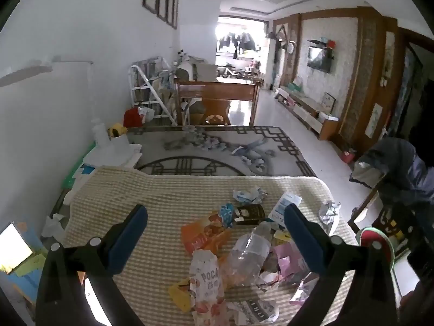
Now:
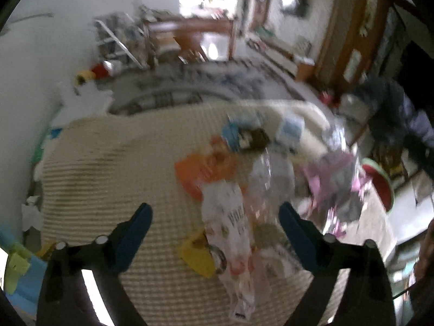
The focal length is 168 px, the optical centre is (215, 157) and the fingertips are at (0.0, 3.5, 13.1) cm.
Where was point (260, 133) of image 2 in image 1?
[257, 209]
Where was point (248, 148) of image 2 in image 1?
[242, 222]
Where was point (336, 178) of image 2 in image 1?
[303, 262]
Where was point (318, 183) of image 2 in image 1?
[288, 263]
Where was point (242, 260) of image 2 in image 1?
[207, 305]
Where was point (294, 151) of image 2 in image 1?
[282, 228]
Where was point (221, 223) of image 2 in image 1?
[196, 277]
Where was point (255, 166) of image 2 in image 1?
[237, 243]
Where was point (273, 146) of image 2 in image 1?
[265, 222]
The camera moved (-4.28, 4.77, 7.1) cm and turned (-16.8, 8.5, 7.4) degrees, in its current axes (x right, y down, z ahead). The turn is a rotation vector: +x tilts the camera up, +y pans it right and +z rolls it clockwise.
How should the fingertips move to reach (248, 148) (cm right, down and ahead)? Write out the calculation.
In image 1: (242, 222)
Lens distortion: too large to triangulate
Depth by eye ~ 31.3 cm
Right of the camera = (x - centre x) * depth / focal length = (248 - 215) * 31.3 / 168 = 6.1 cm
Down from the camera = (y - centre y) * depth / focal length = (148 - 157) * 31.3 / 168 = -1.7 cm
Offset = (right, down, depth) - fingertips = (6.1, -1.7, 31.3) - (0.0, 3.5, 13.1) = (6.1, -5.2, 18.2) cm
Between the fingers? no
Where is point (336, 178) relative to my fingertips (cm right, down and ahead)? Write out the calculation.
In image 1: (303, 262)
Lens distortion: large, but it has little effect on this depth
Corrected for the turn = (303, 262) rotated by (16.8, -8.5, -7.4) degrees = (273, 190)
Parallax in x = 273 - 336 = -63 px
Pixels from centre = 273 - 215 = 58 px
Depth = (focal length * move right - pixels from centre * move ahead) / parallax = (168 * (-4.28) - 58 * 7.1) / (-63) = (-719.04 - 411.8) / (-63) = -1130.84 / (-63) = 17.9 cm
Right of the camera ~ 16.1 cm
Down from the camera ~ 2.7 cm
Offset = (right, down, depth) - fingertips = (16.1, 2.7, 17.9) - (0.0, 3.5, 13.1) = (16.1, -0.8, 4.8) cm
Between the fingers? no
